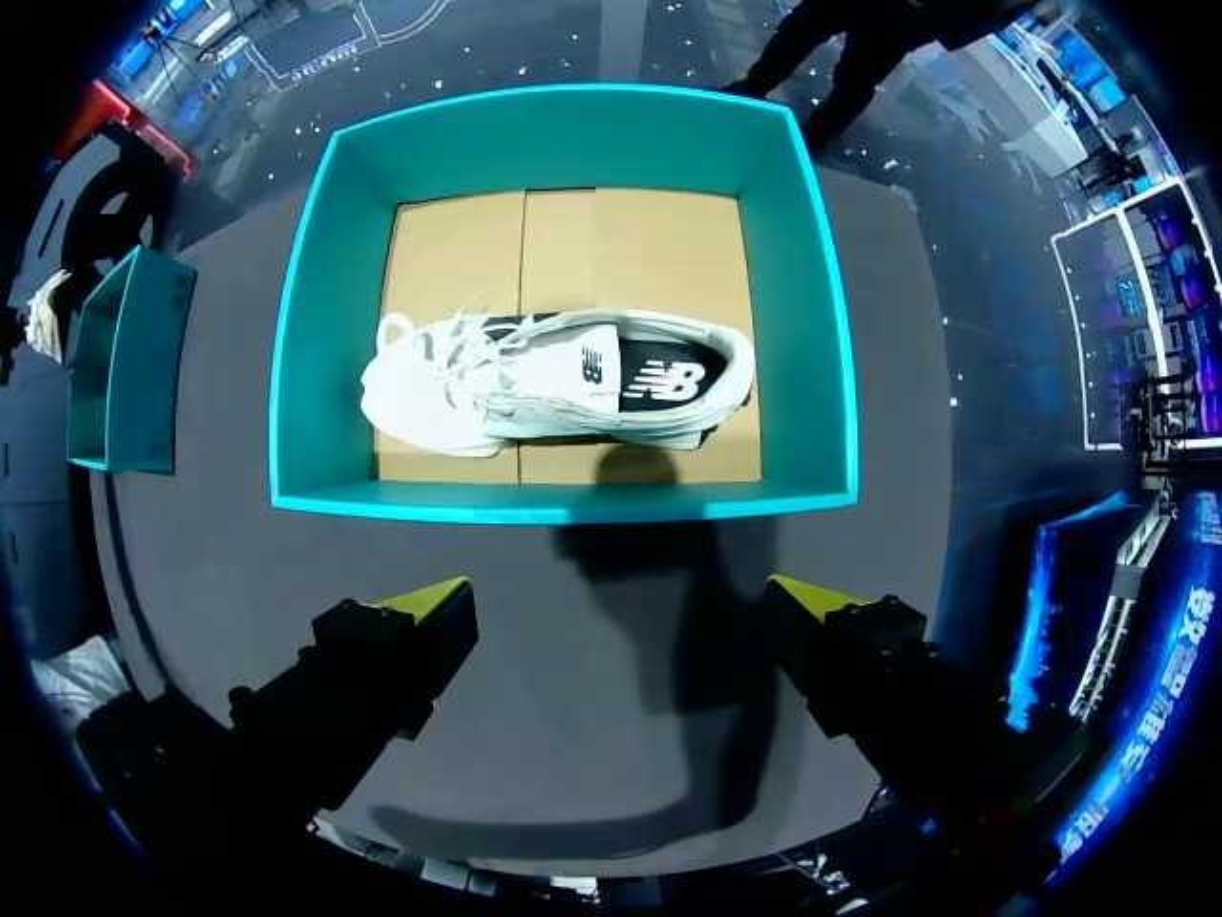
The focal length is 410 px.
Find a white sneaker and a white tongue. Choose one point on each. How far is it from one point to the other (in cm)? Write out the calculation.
White sneaker: pixel (464, 383), depth ≈ 23.8 cm
White tongue: pixel (569, 363), depth ≈ 24.0 cm
Gap across the image ≈ 6.7 cm
Depth gap = 24.0 − 23.8 = 0.2 cm
Distance = √(gap across the image² + depth gap²) = √(6.7² + 0.2²) = 6.7 cm
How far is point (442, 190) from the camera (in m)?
0.319
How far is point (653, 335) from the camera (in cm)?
27.3
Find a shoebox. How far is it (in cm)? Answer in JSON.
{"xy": [548, 199], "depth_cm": 33.9}
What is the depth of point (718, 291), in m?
0.347
